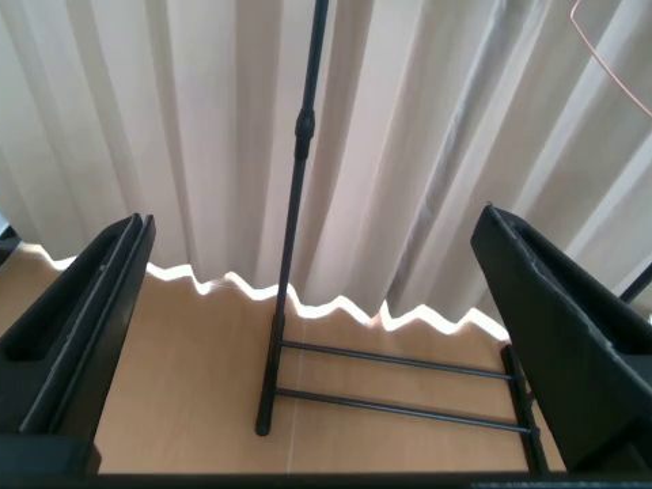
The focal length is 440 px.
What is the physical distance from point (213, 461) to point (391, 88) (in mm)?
1007

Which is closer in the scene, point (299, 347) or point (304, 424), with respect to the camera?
point (304, 424)

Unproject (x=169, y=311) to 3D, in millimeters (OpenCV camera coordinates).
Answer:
(-523, 224, 1438)

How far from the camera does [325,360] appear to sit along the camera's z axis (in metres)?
1.392

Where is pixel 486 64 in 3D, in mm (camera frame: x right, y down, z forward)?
(323, -365, 938)

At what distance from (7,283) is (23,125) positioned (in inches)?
24.86

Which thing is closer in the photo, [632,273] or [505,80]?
[505,80]

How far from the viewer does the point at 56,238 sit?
141.2 centimetres

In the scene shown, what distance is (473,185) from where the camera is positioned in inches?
46.19

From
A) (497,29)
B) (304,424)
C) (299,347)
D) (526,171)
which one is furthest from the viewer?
(299,347)

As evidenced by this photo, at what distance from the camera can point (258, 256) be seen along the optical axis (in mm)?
1392

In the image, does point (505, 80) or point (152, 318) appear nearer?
point (505, 80)

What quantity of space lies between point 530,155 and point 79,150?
1139mm

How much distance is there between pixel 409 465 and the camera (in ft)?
3.940

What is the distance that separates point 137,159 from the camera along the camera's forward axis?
3.820 ft

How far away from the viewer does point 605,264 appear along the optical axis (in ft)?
4.428

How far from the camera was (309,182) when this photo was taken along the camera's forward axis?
1.178 m

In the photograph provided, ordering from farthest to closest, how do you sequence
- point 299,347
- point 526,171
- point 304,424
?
point 299,347 > point 304,424 > point 526,171

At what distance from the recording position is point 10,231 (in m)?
1.493

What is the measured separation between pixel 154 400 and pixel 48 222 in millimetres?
672

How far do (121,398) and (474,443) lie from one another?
0.996m

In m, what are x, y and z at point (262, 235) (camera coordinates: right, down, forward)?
(-0.191, -0.027, 1.319)

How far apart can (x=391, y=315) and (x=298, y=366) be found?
0.361m
